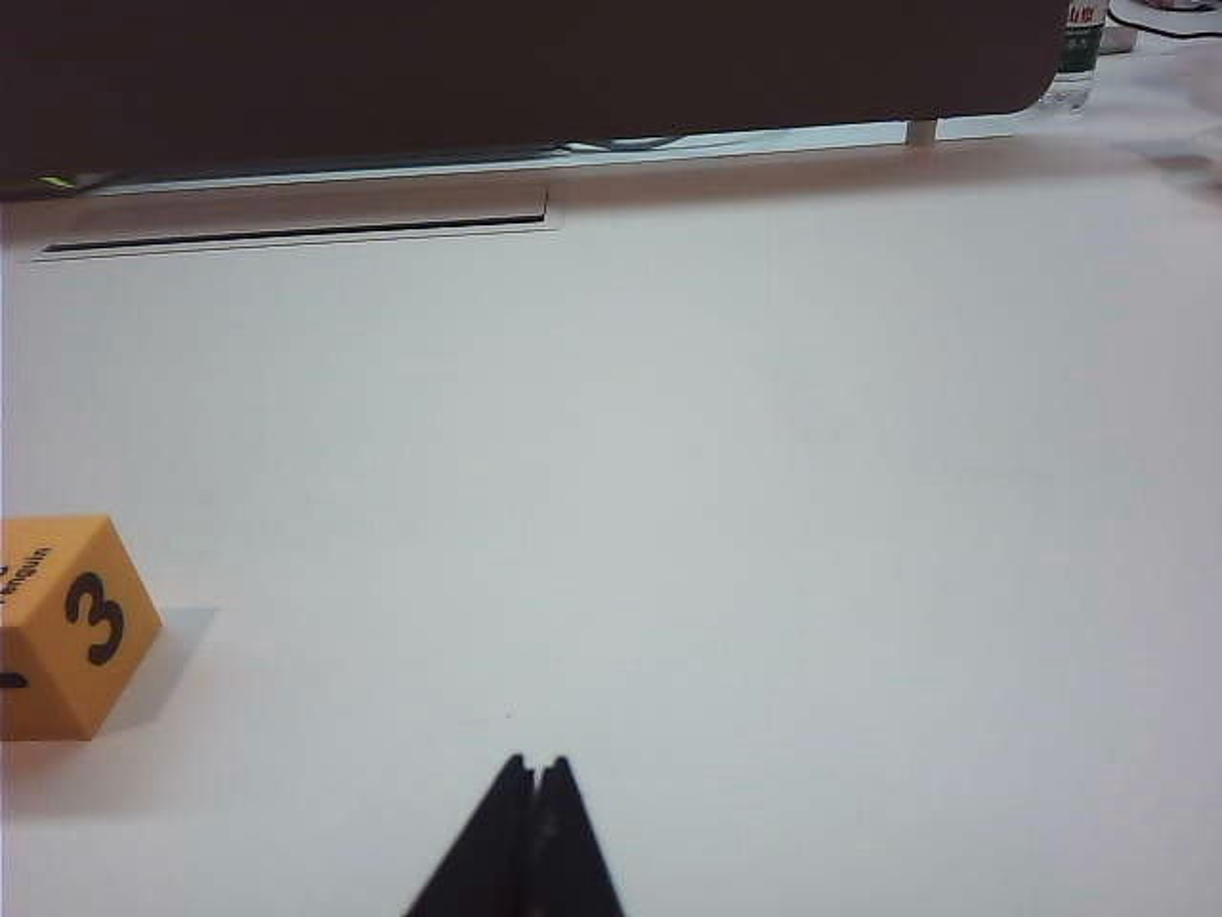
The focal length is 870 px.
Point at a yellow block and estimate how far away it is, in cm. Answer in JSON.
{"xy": [60, 625], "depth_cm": 25.5}
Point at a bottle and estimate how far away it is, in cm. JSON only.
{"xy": [1079, 41], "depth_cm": 77.6}
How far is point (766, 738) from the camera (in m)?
0.252
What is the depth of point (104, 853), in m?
0.235
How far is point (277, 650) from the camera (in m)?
0.294
